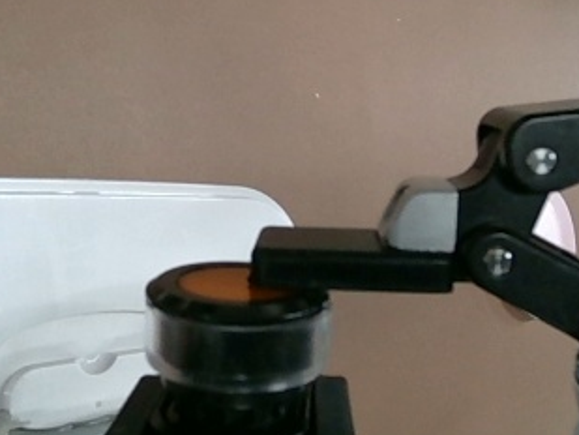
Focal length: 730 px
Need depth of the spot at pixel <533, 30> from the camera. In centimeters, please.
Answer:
around 100.8 centimeters
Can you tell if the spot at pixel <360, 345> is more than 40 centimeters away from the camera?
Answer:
yep
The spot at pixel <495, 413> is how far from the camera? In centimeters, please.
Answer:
around 92.8 centimeters
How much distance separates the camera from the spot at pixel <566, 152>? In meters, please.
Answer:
around 0.127 meters
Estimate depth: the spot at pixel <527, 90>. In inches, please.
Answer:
around 39.3 inches
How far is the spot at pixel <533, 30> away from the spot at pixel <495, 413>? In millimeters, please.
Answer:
around 521 millimeters
